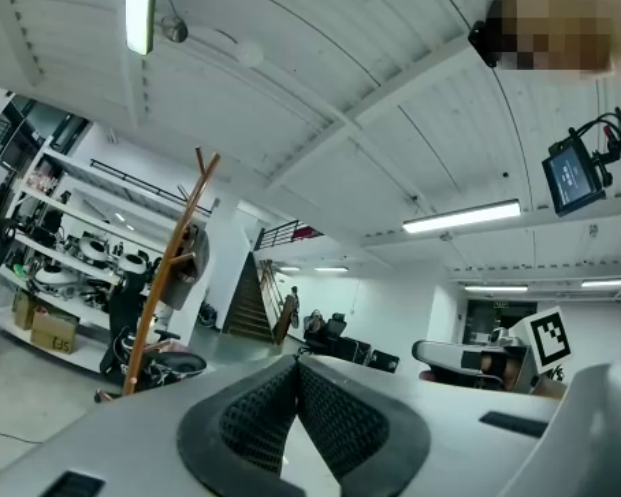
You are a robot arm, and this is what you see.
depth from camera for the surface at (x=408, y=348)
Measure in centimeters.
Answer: about 354.1cm
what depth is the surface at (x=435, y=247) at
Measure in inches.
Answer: about 134.1in
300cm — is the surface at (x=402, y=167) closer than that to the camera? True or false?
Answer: true
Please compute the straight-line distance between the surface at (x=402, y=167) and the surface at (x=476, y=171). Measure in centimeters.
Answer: about 74.7cm
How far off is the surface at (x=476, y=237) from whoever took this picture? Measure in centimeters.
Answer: about 270.3cm
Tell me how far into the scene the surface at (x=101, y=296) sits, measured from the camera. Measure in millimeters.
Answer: about 1487mm
